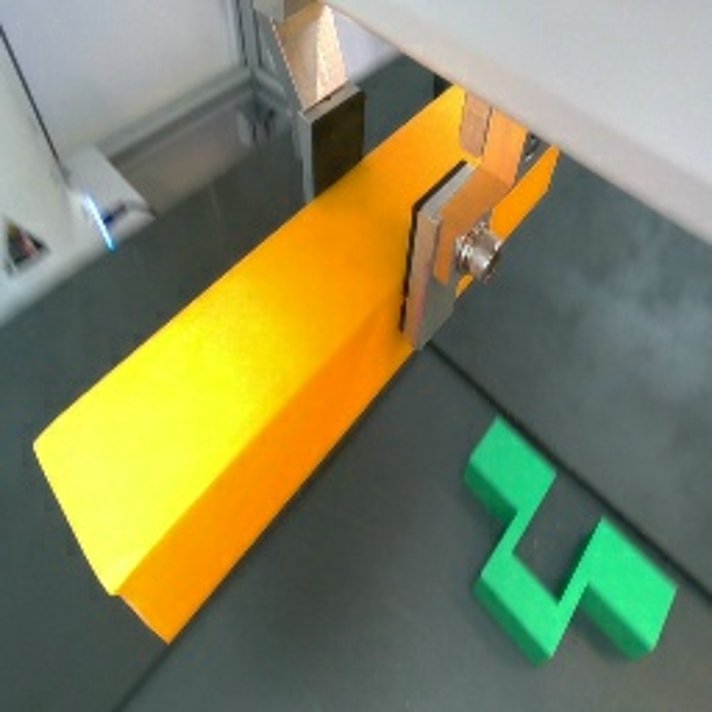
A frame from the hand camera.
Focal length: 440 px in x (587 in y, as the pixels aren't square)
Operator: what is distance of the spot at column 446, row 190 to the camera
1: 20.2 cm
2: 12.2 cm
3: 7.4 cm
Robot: 2
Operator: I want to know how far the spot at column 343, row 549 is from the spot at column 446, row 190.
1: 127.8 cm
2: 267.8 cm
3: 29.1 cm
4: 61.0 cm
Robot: 3
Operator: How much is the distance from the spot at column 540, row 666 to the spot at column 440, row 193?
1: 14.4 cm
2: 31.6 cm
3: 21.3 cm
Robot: 2
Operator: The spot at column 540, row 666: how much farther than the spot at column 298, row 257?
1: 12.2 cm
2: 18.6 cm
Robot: 2
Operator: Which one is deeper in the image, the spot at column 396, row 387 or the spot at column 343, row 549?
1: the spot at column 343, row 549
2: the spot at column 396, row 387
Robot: 2
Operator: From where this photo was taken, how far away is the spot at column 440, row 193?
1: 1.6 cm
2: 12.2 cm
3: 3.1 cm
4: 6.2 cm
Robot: 2
